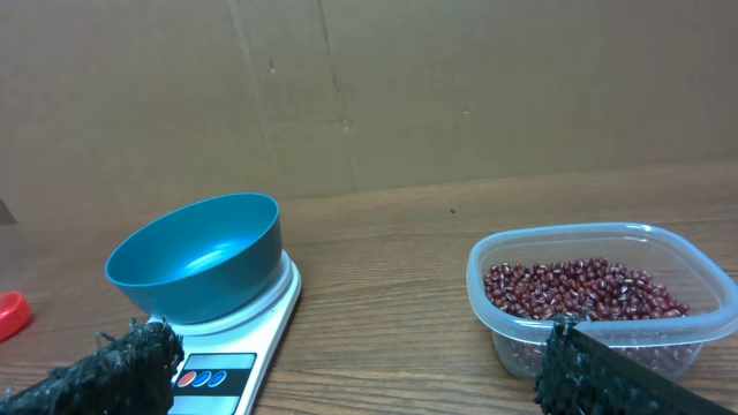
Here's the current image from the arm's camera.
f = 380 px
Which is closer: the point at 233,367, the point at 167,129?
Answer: point at 233,367
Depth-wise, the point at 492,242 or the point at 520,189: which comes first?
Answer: point at 492,242
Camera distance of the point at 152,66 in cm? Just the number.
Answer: 61.9
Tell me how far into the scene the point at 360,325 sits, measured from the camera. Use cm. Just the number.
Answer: 35.8
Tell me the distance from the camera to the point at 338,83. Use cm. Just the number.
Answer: 57.9
